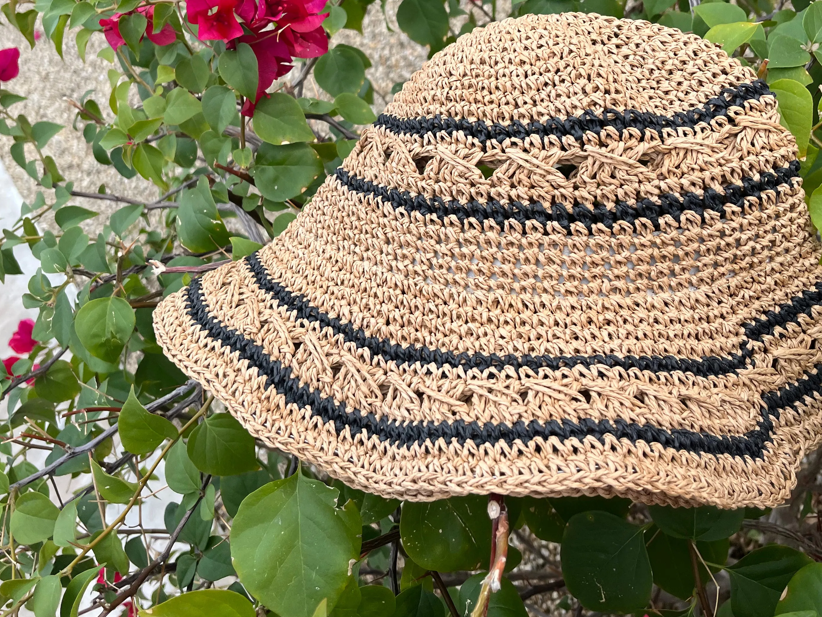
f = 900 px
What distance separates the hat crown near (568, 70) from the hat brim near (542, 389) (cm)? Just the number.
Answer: 14.6
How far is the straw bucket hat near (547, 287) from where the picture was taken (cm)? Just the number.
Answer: 40.4
